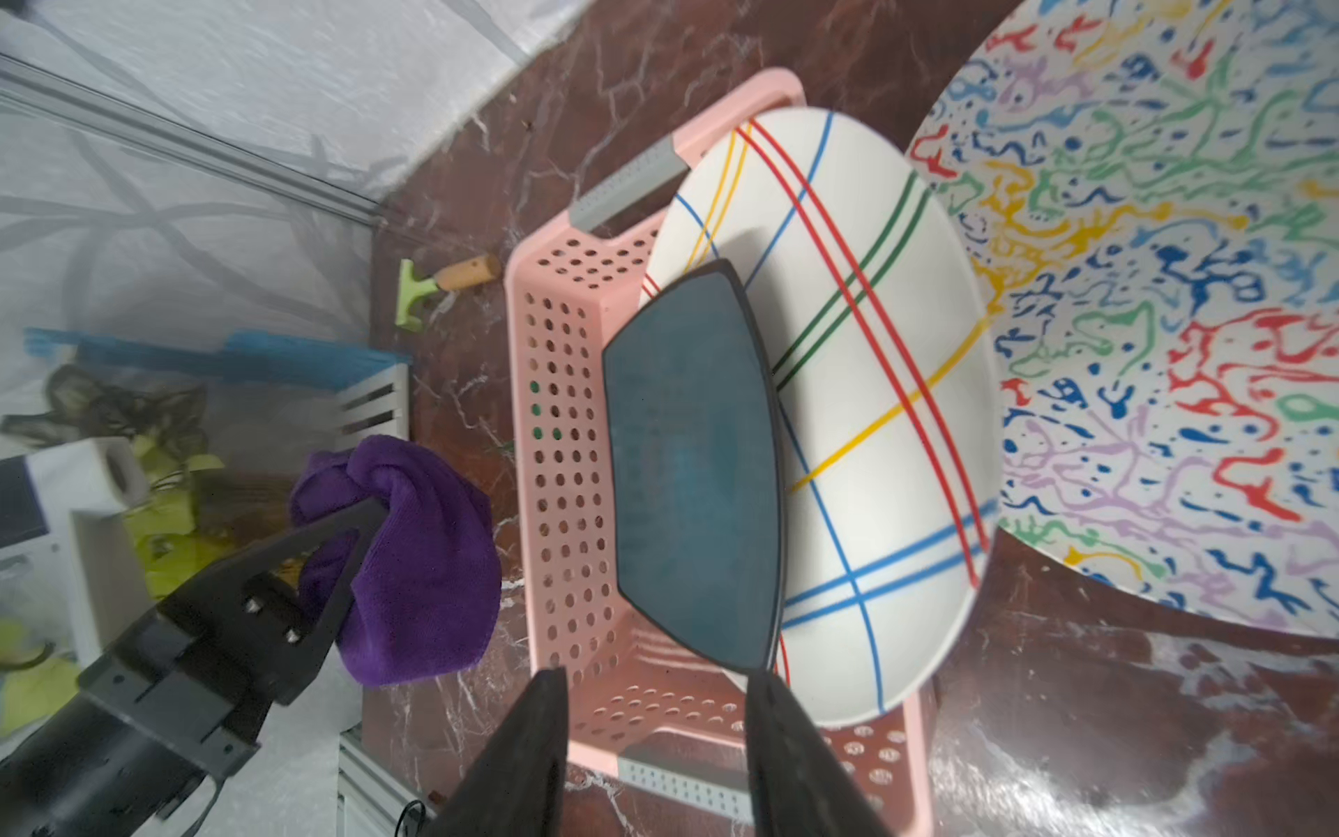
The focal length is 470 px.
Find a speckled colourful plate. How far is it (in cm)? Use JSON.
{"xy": [1159, 328], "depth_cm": 18.3}
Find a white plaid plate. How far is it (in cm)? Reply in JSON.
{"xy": [869, 364], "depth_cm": 16.3}
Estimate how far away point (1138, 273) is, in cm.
18.7
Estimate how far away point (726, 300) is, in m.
0.203
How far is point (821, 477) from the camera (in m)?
0.190
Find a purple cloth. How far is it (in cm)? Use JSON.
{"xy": [427, 565], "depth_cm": 25.2}
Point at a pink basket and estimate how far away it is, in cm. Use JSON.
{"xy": [558, 436], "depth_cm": 31.7}
